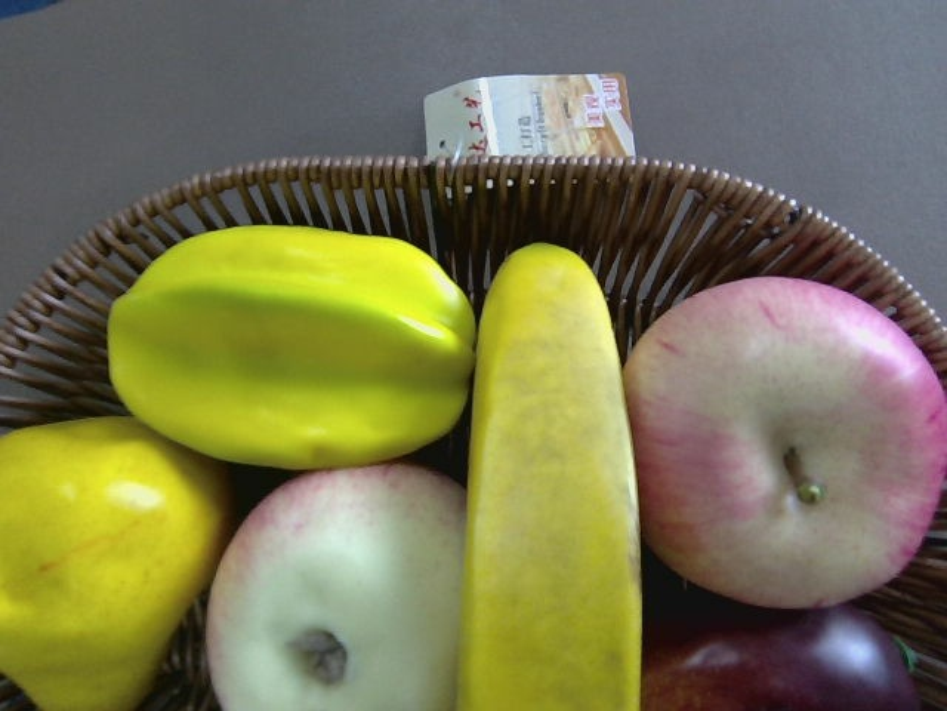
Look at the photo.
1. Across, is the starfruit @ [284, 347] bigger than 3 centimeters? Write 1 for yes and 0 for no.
1
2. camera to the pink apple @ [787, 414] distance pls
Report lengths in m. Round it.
Maybe 0.15 meters.
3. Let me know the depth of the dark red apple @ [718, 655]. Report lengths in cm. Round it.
Its depth is about 17 centimeters.
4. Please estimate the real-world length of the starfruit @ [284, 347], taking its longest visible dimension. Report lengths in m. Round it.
My estimate is 0.10 meters.
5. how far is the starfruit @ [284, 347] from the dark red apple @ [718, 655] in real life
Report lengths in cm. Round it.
Roughly 13 centimeters.
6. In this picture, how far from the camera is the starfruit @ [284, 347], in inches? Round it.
Looks like 7 inches.
